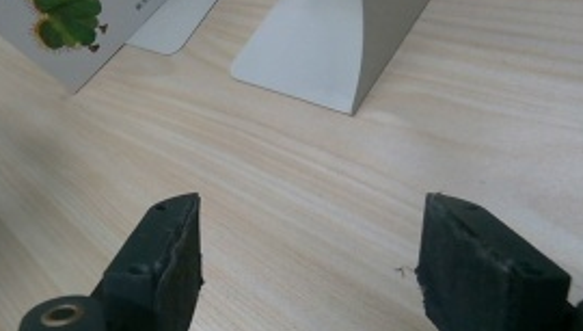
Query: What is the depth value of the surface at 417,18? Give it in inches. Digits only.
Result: 9
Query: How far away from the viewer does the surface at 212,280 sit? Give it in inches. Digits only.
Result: 8
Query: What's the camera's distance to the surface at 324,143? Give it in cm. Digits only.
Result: 21
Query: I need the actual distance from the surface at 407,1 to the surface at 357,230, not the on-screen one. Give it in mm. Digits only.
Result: 101
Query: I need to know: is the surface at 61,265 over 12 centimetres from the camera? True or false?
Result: true
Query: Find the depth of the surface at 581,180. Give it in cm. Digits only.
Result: 16
